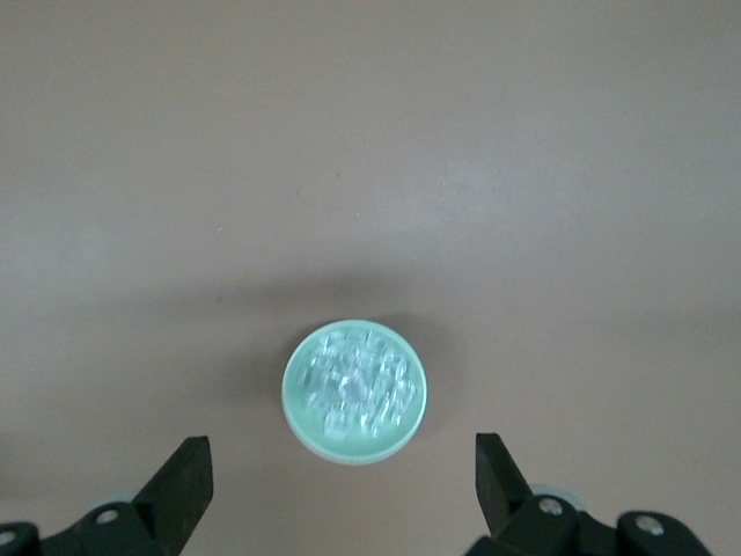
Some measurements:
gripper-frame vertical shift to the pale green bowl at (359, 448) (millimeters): 137 down
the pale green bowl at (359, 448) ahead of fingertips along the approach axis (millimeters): 261
